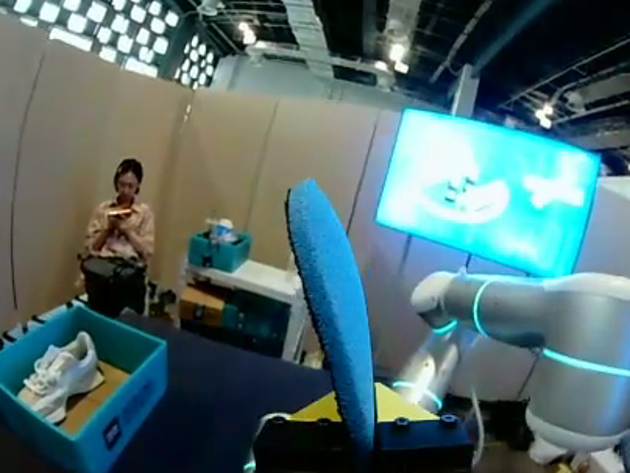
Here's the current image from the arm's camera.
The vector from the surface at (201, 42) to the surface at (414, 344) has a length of 7.5 m.
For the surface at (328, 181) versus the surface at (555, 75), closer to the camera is the surface at (328, 181).
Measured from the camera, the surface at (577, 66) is 3.8 m away.
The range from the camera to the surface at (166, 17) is 5.1 m.
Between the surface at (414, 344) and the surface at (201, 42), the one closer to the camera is the surface at (414, 344).
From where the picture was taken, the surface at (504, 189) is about 1.3 m away.
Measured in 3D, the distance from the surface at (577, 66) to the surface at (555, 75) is 0.5 m.
